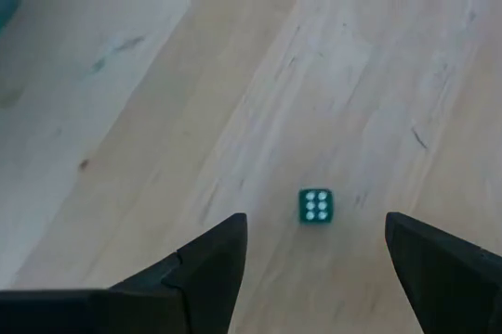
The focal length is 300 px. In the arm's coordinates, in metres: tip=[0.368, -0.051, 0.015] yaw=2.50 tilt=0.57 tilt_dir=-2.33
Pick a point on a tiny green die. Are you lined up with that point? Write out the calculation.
Tiny green die: pixel (315, 204)
Spot straight below the gripper: (312, 223)
Offset right in the image ~ 0.001 m
Offset up in the image ~ 0.007 m
Image right, in the arm's axes = (cos(yaw), sin(yaw)) = (cos(2.50), sin(2.50)) = (-0.801, 0.598)
Image up, in the arm's axes = (-sin(yaw), cos(yaw)) = (-0.598, -0.801)
Move = offset right * image right + offset up * image up = 0.001 * (-0.801, 0.598) + 0.007 * (-0.598, -0.801) = (-0.005, -0.005) m
New position = tip + move = (0.368, -0.051) + (-0.005, -0.005) = (0.363, -0.056) m
Distance to move = sqrt((-0.005)**2 + (-0.005)**2) = 0.007 m
Lined up (within 0.02 m)? 0.007 < 0.02, so yes
